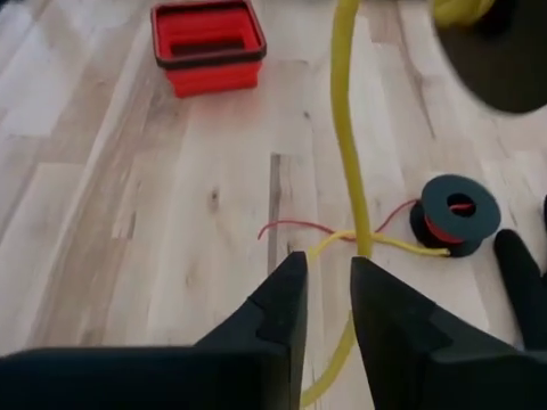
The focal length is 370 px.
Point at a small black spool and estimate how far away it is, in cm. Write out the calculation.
Position in the image: (467, 223)
Endpoints: (422, 197), (488, 235)
Span in pixels = sqrt((488 - 422)^2 + (235 - 197)^2) = 76 px
Physical span ≈ 6.0 cm
Depth = focal length * physical span / span in pixels = 370 * 6.0 / 76 = 29.2 cm
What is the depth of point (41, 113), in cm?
39.0
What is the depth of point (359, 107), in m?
0.421
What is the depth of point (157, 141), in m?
0.377
